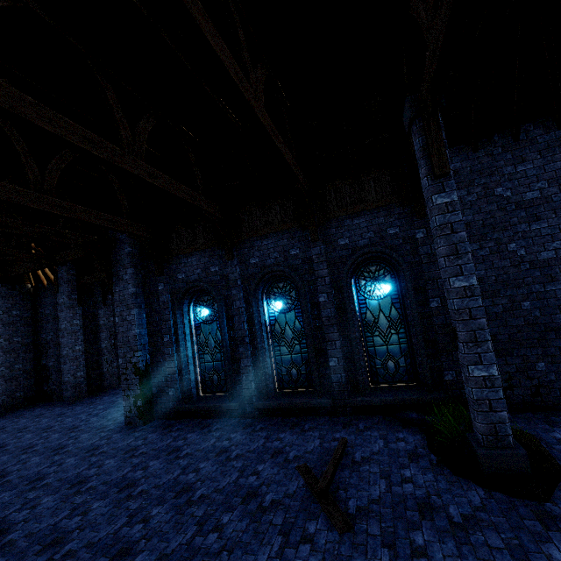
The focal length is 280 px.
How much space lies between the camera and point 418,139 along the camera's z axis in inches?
215

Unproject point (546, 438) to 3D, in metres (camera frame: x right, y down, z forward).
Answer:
(5.39, 3.20, 5.68)

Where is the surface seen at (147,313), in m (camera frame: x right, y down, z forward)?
(-5.12, 1.27, 10.81)

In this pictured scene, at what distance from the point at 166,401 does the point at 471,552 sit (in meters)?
9.54

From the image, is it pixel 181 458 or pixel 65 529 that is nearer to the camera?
pixel 65 529

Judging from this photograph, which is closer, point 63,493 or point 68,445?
point 63,493

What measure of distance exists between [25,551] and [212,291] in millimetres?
6753

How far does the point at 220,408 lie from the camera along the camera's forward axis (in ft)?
30.1

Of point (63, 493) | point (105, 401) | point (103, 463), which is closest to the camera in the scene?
point (63, 493)

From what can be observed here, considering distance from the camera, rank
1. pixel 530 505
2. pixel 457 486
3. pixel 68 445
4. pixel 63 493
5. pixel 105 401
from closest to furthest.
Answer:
1. pixel 530 505
2. pixel 457 486
3. pixel 63 493
4. pixel 68 445
5. pixel 105 401

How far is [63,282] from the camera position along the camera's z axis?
16281mm

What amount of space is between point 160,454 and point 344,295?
6645 millimetres

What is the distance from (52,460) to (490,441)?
11062 millimetres

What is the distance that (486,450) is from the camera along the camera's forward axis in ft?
15.6

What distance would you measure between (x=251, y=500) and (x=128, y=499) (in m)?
2.67

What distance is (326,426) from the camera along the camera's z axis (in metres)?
7.75

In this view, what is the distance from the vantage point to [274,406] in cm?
859

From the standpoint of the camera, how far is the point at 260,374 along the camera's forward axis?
8.89 meters

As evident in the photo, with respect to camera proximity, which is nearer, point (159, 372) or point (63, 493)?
point (63, 493)

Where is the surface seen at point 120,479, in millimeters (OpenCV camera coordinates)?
(-3743, 4645, 6562)

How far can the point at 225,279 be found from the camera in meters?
9.80

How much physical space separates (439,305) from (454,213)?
326 cm

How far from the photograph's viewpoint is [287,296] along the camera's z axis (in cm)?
945
